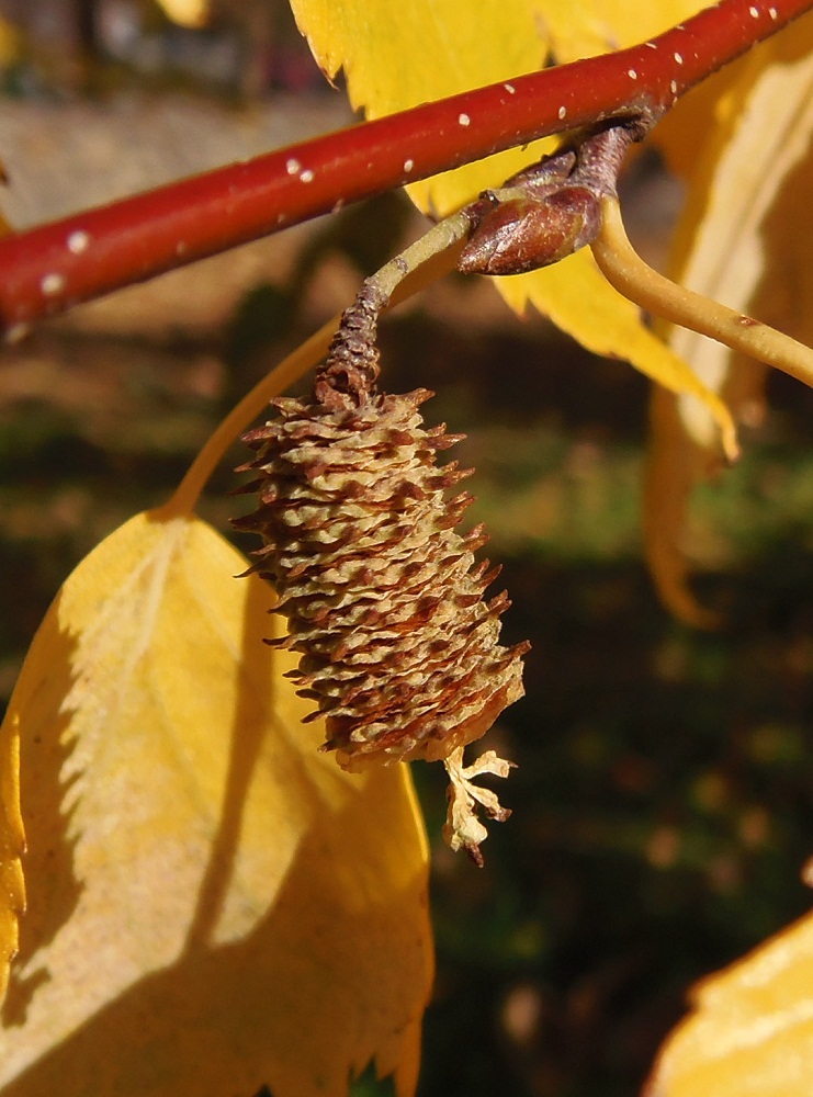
the pale yellow petiole at (316, 348) depth from viewpoint:
0.10 metres.
